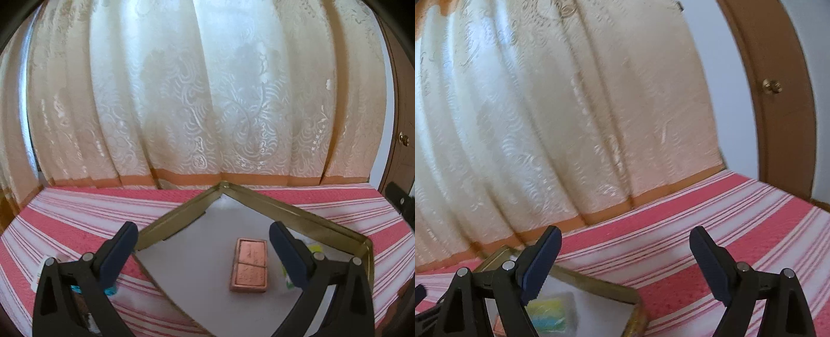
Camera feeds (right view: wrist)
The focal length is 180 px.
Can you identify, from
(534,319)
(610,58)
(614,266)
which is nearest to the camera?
(534,319)

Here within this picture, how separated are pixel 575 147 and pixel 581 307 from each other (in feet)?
0.85

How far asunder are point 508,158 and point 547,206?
12.1 centimetres

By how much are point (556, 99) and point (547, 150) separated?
94 millimetres

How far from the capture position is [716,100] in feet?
1.50

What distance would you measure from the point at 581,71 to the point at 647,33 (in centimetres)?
14.3

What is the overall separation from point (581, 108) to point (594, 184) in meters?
0.14

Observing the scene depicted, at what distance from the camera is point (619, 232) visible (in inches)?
12.67

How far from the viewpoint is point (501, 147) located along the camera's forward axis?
275 millimetres

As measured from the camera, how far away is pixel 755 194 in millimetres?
288

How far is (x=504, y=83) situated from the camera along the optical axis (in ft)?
0.79

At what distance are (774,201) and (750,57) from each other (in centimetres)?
50.6

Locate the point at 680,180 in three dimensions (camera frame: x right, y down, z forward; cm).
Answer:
(13.2, 2.6, 40.1)

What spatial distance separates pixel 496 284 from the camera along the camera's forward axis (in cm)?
4.9

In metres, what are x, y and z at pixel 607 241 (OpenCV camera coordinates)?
(-0.027, 0.130, 0.305)

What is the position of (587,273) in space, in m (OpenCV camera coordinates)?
(-0.054, 0.161, 0.243)

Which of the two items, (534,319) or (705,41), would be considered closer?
(534,319)

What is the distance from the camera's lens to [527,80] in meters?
0.28

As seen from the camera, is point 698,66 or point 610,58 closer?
point 610,58

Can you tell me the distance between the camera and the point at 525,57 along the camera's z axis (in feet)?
0.87

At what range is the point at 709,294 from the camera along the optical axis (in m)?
0.15

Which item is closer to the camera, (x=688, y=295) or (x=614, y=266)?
(x=688, y=295)

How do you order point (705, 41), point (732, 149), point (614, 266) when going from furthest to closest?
point (732, 149)
point (705, 41)
point (614, 266)
